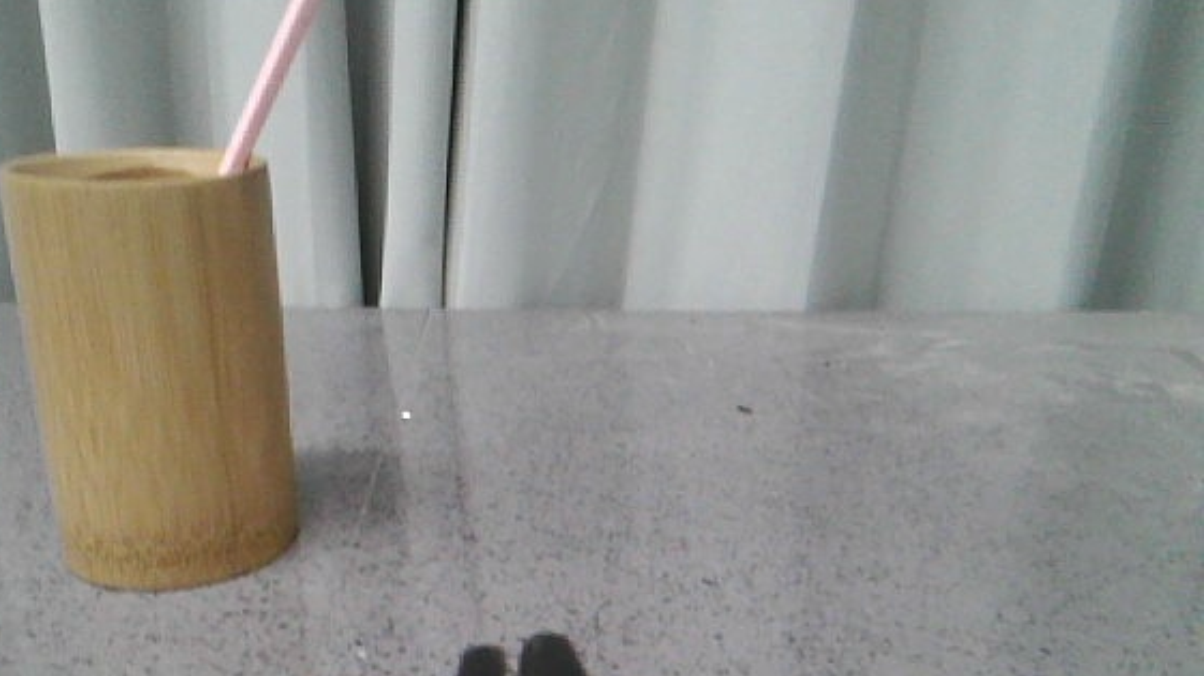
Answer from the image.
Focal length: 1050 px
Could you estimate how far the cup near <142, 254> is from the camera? It's 29.9 cm away.
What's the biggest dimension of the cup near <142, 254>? Roughly 15.3 cm at its longest.
